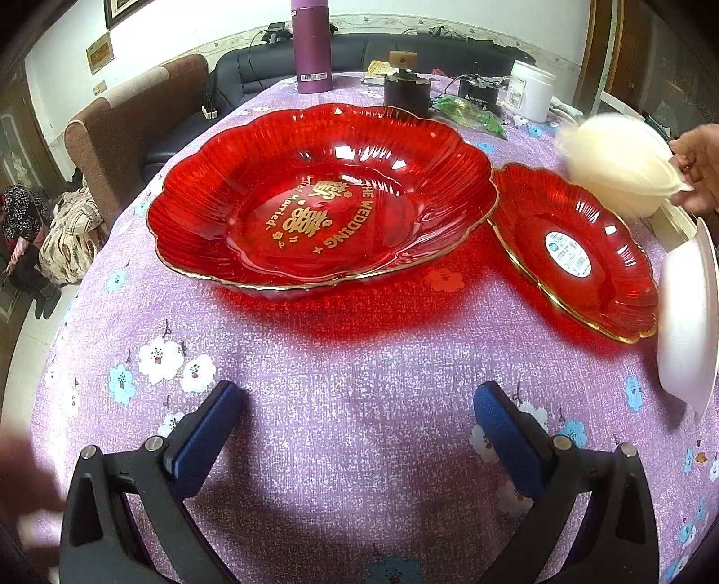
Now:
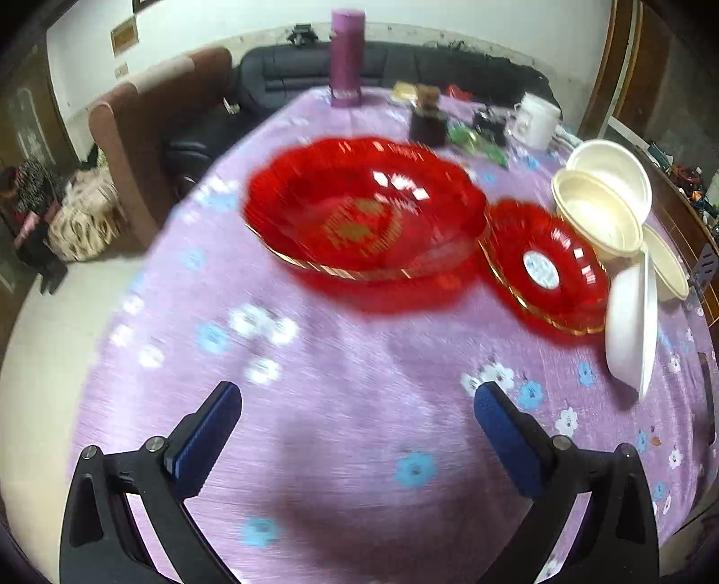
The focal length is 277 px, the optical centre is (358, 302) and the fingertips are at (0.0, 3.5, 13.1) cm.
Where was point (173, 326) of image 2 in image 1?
[88, 365]
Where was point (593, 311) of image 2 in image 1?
[640, 307]
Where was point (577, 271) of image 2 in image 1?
[612, 253]
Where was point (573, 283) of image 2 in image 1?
[609, 270]
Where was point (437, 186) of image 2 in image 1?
[420, 152]
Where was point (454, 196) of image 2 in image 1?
[444, 162]
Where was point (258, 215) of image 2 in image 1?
[172, 215]
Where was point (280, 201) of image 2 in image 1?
[210, 194]
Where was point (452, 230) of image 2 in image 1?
[445, 207]
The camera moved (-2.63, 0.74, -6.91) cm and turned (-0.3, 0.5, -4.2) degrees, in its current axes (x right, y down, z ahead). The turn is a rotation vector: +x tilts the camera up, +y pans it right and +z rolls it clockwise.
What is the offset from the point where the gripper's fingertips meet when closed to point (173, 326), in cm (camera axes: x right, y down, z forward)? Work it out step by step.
Same point in image 1: (88, 365)
Lens distortion: too large to triangulate
Depth by eye ≈ 16.8 cm
Right of the camera ≈ -13.5 cm
Down from the camera ≈ 1.8 cm
From the fingertips = (right, down, depth) - fingertips = (-13.5, 1.8, 16.8) - (0.0, 3.5, 13.1) = (-13.5, -1.7, 3.7) cm
Between the fingers? no
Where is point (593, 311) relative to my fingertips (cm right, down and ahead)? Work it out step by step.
Same point in image 1: (640, 307)
Lens distortion: too large to triangulate
Depth by eye ≈ 17.9 cm
Right of the camera ≈ 20.8 cm
Down from the camera ≈ 0.8 cm
From the fingertips = (right, down, depth) - fingertips = (20.8, 0.8, 17.9) - (0.0, 3.5, 13.1) = (20.8, -2.7, 4.8) cm
Between the fingers? no
